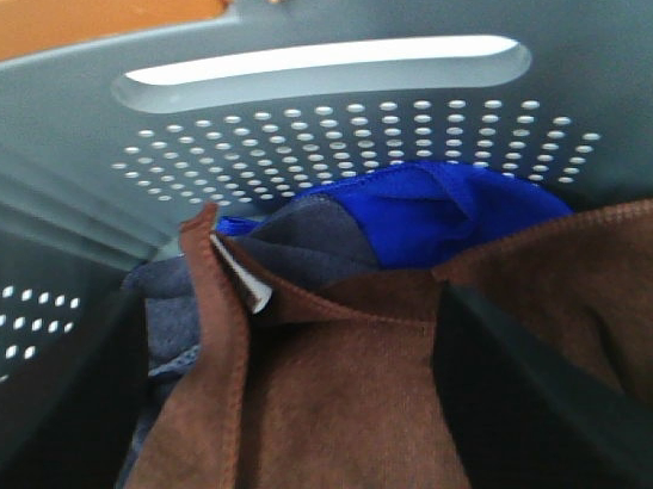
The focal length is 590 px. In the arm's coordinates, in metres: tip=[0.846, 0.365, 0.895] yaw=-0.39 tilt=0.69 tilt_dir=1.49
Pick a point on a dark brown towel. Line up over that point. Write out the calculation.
Dark brown towel: pixel (350, 394)
Spot straight below the gripper: (343, 340)
Gap right in the image ≈ 0.002 m
Gap up in the image ≈ -0.016 m
Image right, in the arm's axes = (cos(yaw), sin(yaw)) = (cos(-0.39), sin(-0.39)) = (0.925, -0.380)
Image up, in the arm's axes = (-sin(yaw), cos(yaw)) = (0.380, 0.925)
Move = gap right × image right + gap up × image up = 0.002 × (0.925, -0.380) + (-0.016) × (0.380, 0.925) = (-0.004, -0.016) m
Goal = tip + move = (0.846, 0.365) + (-0.004, -0.016) = (0.842, 0.349) m
Distance to move = √((-0.004)² + (-0.016)²) = 0.016 m
Already lined up (within 0.02 m)? 0.016 < 0.02, so yes
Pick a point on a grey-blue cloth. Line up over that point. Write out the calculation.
Grey-blue cloth: pixel (167, 327)
Spot straight below the gripper: (343, 340)
Gap right in the image ≈ -0.075 m
Gap up in the image ≈ 0.005 m
Image right, in the arm's axes = (cos(yaw), sin(yaw)) = (cos(-0.39), sin(-0.39)) = (0.925, -0.380)
Image up, in the arm's axes = (-sin(yaw), cos(yaw)) = (0.380, 0.925)
Move = gap right × image right + gap up × image up = -0.075 × (0.925, -0.380) + 0.005 × (0.380, 0.925) = (-0.067, 0.033) m
Goal = tip + move = (0.846, 0.365) + (-0.067, 0.033) = (0.779, 0.398) m
Distance to move = √((-0.067)² + 0.033²) = 0.075 m
Already lined up (within 0.02 m)? 0.075 ≥ 0.02, so no
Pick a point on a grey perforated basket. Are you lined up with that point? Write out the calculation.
Grey perforated basket: pixel (412, 1)
Spot straight below the gripper: (343, 340)
Gap right in the image ≈ 0.028 m
Gap up in the image ≈ 0.075 m
Image right, in the arm's axes = (cos(yaw), sin(yaw)) = (cos(-0.39), sin(-0.39)) = (0.925, -0.380)
Image up, in the arm's axes = (-sin(yaw), cos(yaw)) = (0.380, 0.925)
Move = gap right × image right + gap up × image up = 0.028 × (0.925, -0.380) + 0.075 × (0.380, 0.925) = (0.054, 0.059) m
Goal = tip + move = (0.846, 0.365) + (0.054, 0.059) = (0.900, 0.424) m
Distance to move = √(0.054² + 0.059²) = 0.080 m
Lined up (within 0.02 m)? 0.080 ≥ 0.02, so no
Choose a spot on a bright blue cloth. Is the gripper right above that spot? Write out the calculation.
Bright blue cloth: pixel (435, 209)
Spot straight below the gripper: (343, 340)
Gap right in the image ≈ 0.034 m
Gap up in the image ≈ 0.052 m
Image right, in the arm's axes = (cos(yaw), sin(yaw)) = (cos(-0.39), sin(-0.39)) = (0.925, -0.380)
Image up, in the arm's axes = (-sin(yaw), cos(yaw)) = (0.380, 0.925)
Move = gap right × image right + gap up × image up = 0.034 × (0.925, -0.380) + 0.052 × (0.380, 0.925) = (0.051, 0.035) m
Goal = tip + move = (0.846, 0.365) + (0.051, 0.035) = (0.897, 0.400) m
Distance to move = √(0.051² + 0.035²) = 0.062 m
Lined up (within 0.02 m)? 0.062 ≥ 0.02, so no
